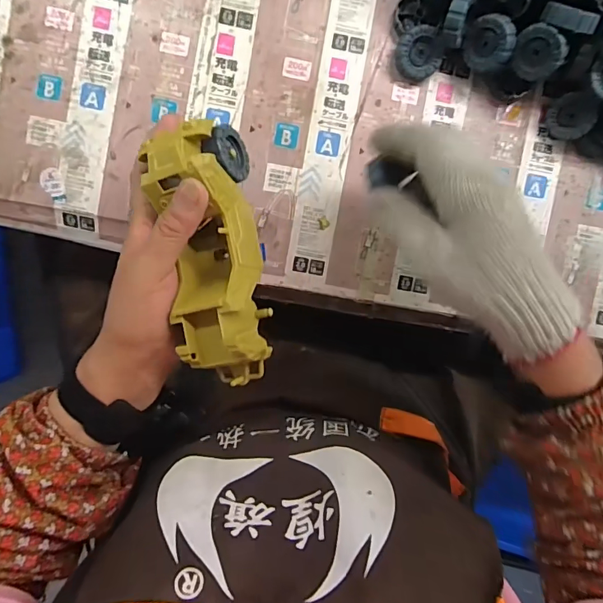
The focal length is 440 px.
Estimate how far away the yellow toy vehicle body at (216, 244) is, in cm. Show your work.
Opposite edges: (191, 118), (231, 386)
Actual size: about 18.2 cm
Size in the image = sqrt((231 - 191)^2 + (386 - 118)^2) = 271 px
Distance from the camera = focal length * actual size / size in the image = 440 * 18.2 / 271 = 29.5 cm
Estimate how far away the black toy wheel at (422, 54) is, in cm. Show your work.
Opposite edges: (418, 25), (418, 83)
Actual size: about 4.9 cm
Size in the image = 83 - 25 = 58 px
Distance from the camera = focal length * actual size / size in the image = 440 * 4.9 / 58 = 37.2 cm
